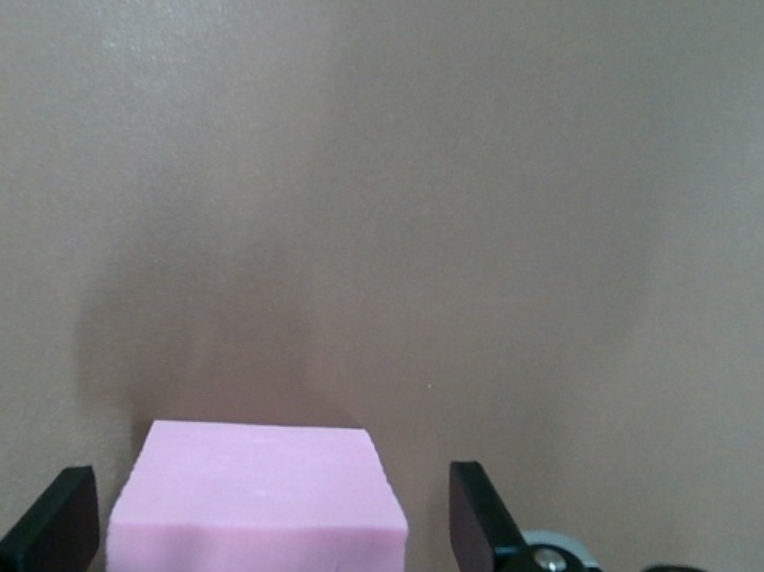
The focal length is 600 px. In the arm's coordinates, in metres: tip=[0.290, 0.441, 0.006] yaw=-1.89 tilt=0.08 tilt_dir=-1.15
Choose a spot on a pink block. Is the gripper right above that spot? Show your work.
Pink block: at (245, 524)
Spot straight below the gripper: (273, 473)
Error right in the image: about -0.006 m
Error up in the image: about 0.012 m (measured parallel to the ground, though from here the point appears below the landing spot)
Image right, in the arm's axes = (cos(yaw), sin(yaw)) = (cos(-1.89), sin(-1.89)) = (-0.314, -0.949)
Image up, in the arm's axes = (-sin(yaw), cos(yaw)) = (0.949, -0.314)
Move = error right * image right + error up * image up = -0.006 * (-0.314, -0.949) + 0.012 * (0.949, -0.314) = (0.013, 0.002) m
Goal = tip + move = (0.290, 0.441) + (0.013, 0.002) = (0.303, 0.443) m
Length of the move = sqrt(0.013^2 + 0.002^2) = 0.013 m
Lined up (within 0.02 m)? 0.013 < 0.02, so yes
